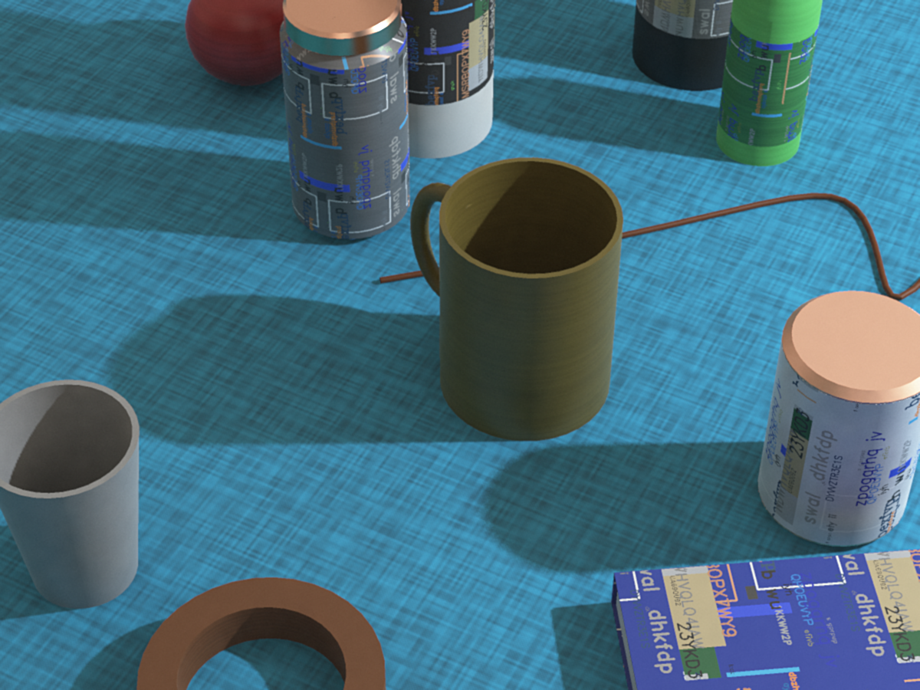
- is point (870, 88) behind the cup at (66, 455) depth-wise
[A] No
[B] Yes
- B
- How far does the mug at (520, 323) lie from the point of view of this shot?
[A] 26.1 in
[B] 54.0 in
[C] 18.1 in
[D] 37.5 in
- D
- Tell me if the can at (843, 418) is farther away than point (251, 68).
[A] Yes
[B] No
- B
- What's the depth of point (708, 90) in this frame?
[A] 78.0 in
[B] 48.2 in
- B
- 20 in — is point (468, 563) closer than that to the camera?
[A] Yes
[B] No
- B
- Out of point (604, 172) and point (10, 427), which is closer in?
[A] point (10, 427)
[B] point (604, 172)
- A
